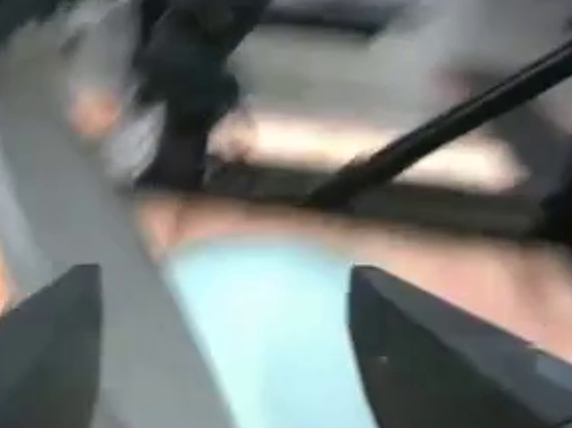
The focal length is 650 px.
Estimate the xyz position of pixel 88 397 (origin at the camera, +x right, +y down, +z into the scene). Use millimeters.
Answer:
(-29, 27, 92)

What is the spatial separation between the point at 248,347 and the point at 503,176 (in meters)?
0.39

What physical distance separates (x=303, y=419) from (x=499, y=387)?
38.3 cm

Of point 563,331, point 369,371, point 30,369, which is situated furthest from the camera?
point 563,331

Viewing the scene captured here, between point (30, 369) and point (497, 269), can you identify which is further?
point (497, 269)

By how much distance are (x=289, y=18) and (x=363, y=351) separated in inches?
36.74

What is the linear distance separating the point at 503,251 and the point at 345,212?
0.15 meters

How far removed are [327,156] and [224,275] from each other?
0.25 m

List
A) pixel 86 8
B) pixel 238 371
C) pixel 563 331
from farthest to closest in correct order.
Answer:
pixel 563 331 → pixel 238 371 → pixel 86 8

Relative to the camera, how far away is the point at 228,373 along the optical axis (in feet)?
1.49

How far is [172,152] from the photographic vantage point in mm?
583

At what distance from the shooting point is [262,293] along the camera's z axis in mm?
526

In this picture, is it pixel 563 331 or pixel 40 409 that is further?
pixel 563 331

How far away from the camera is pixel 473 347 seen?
8.1cm

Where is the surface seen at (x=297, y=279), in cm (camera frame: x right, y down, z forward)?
(0.7, 5.4, 54.8)

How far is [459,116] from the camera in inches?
22.45

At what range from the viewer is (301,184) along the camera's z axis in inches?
24.66

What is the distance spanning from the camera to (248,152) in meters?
0.68

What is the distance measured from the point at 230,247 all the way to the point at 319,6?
0.55 meters

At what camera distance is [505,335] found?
0.280 ft

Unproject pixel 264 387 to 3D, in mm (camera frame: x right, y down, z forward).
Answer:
(-17, 118, 451)

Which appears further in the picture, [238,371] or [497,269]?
[497,269]

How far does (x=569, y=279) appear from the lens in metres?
0.62
